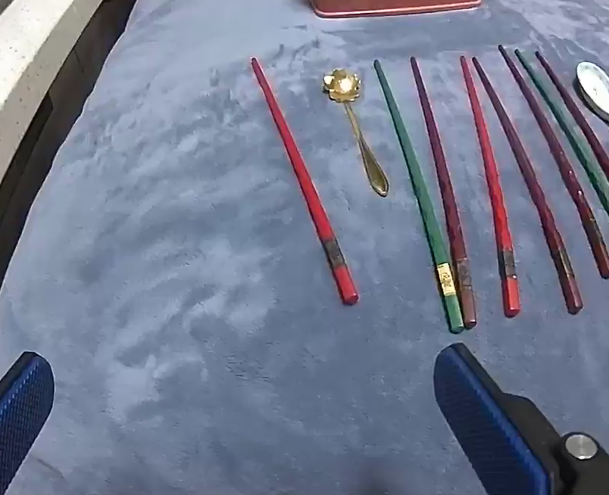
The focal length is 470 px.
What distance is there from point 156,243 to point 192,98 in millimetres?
143

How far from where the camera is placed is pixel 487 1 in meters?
0.434

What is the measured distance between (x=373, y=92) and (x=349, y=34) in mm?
96

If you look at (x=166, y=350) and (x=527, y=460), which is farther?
(x=166, y=350)

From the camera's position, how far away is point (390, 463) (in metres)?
0.200

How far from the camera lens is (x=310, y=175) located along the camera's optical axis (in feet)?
0.982

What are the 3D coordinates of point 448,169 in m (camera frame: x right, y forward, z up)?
(0.097, 0.299, 0.051)

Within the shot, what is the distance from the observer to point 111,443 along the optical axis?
211 millimetres

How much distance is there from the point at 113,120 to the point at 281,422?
276 mm

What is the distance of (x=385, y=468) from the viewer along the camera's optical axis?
7.83 inches

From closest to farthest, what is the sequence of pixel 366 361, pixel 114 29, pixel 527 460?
pixel 527 460
pixel 366 361
pixel 114 29

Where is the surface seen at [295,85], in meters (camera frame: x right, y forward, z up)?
(-0.005, 0.356, 0.128)

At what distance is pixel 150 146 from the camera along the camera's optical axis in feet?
1.049

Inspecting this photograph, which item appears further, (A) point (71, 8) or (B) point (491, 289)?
(A) point (71, 8)

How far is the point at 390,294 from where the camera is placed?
0.252 meters

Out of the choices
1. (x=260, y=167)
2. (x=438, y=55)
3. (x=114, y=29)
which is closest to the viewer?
(x=260, y=167)

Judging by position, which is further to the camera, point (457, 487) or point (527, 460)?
point (457, 487)

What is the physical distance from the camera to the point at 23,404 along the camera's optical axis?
0.281 feet

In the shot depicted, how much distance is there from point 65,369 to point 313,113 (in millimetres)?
243

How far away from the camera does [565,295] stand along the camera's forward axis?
0.240 meters

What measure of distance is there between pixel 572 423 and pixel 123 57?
0.491 metres

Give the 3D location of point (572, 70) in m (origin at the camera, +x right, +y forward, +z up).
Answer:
(0.252, 0.355, 0.154)

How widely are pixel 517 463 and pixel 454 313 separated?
0.170 metres
